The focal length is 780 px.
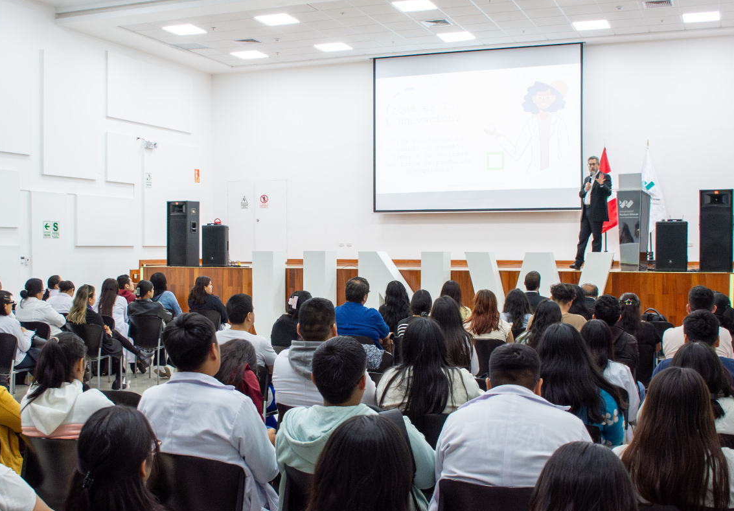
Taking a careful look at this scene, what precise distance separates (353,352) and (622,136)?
11716 millimetres

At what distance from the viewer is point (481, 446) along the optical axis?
2.59 metres

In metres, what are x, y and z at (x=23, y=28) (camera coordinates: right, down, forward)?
(-5.05, -3.34, 11.24)

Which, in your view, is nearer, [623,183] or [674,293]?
[674,293]

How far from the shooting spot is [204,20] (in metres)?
12.0

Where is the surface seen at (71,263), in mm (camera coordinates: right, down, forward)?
(-4697, 134, 12101)

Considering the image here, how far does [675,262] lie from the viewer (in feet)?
32.6

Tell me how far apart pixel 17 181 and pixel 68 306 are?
137 inches

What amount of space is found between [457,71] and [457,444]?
11998 millimetres

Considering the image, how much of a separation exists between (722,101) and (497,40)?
3.78m

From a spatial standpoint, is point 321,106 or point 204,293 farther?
point 321,106

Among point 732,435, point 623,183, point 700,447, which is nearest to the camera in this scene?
point 700,447

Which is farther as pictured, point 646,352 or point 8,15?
point 8,15

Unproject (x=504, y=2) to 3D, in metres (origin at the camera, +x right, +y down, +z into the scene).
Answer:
(1.94, -3.58, 11.22)

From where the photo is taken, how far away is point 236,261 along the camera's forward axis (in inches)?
615

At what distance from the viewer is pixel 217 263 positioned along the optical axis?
12.5 metres

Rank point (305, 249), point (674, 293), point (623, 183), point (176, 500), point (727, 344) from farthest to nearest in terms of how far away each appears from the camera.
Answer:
point (305, 249), point (623, 183), point (674, 293), point (727, 344), point (176, 500)

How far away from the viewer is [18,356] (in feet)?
21.5

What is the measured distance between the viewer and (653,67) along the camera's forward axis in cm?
1332

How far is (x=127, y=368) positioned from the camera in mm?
9035

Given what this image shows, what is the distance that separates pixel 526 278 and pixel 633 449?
4982mm

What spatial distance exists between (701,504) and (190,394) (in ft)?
5.84

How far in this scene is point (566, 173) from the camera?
1342 cm
